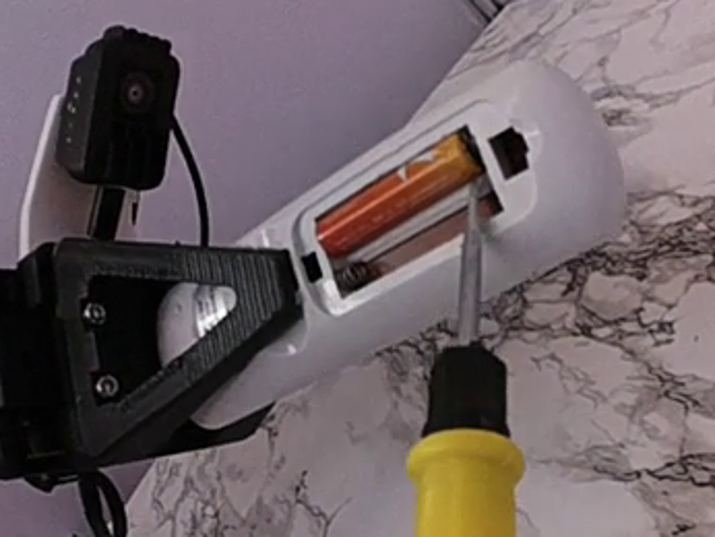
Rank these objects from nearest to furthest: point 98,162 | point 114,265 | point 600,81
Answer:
1. point 114,265
2. point 98,162
3. point 600,81

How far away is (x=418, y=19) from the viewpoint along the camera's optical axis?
768mm

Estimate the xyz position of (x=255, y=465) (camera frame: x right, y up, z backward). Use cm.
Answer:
(-6.7, -12.6, -44.5)

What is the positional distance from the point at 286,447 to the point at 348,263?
283mm

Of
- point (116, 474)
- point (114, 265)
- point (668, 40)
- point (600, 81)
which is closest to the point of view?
point (114, 265)

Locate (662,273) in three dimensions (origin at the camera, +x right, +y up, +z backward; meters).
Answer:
(0.126, -0.001, -0.278)

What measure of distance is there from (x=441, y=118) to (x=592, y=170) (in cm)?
3.6

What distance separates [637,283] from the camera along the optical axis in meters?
0.286

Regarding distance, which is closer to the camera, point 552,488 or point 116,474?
point 552,488

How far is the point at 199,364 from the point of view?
18.0cm

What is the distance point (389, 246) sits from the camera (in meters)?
0.164

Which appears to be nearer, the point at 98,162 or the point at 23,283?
the point at 23,283

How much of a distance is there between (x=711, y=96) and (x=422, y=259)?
25.8 centimetres

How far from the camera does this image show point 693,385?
228 millimetres

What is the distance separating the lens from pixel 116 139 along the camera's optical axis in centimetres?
23.0

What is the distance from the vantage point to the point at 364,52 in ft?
2.445

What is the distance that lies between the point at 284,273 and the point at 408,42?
2.119 ft

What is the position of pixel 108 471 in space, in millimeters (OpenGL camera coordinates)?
(-236, -184, -622)

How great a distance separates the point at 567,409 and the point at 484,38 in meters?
0.502

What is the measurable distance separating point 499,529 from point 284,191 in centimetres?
64.3

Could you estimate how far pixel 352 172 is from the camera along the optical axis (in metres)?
0.171

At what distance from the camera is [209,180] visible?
0.691m

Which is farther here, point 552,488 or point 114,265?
point 552,488
